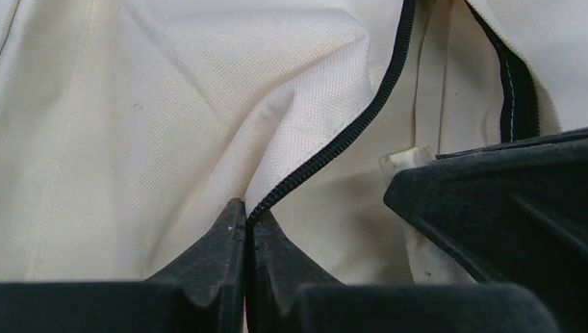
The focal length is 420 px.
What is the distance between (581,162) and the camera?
0.10 metres

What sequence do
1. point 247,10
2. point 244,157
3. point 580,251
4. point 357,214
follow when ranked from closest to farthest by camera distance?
point 580,251 < point 244,157 < point 247,10 < point 357,214

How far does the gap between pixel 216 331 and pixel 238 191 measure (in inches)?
4.19

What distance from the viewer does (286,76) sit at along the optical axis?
154 millimetres

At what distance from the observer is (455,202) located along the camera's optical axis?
12.1 centimetres

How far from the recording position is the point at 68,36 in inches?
7.33

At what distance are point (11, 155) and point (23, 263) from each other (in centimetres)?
4.9

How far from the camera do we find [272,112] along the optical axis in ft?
0.47

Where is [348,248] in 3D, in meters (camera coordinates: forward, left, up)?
(0.186, -0.024, -0.036)

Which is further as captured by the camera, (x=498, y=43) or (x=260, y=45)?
(x=498, y=43)

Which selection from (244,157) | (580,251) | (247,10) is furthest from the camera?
(247,10)

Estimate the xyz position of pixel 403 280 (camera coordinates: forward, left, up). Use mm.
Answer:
(187, -47, -50)

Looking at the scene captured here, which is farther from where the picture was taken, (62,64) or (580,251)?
(62,64)

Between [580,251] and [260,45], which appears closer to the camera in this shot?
[580,251]

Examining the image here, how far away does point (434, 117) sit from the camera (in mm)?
203

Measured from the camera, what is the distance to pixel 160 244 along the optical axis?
0.17m

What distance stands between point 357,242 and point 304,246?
2.4cm

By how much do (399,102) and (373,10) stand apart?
45 mm

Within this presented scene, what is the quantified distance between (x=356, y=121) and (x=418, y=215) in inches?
1.39

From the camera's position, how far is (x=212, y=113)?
161 mm

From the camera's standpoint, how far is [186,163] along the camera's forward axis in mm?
165

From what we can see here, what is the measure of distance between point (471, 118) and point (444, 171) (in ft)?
0.30

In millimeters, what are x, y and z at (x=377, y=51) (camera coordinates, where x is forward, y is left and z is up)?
(166, -32, 45)
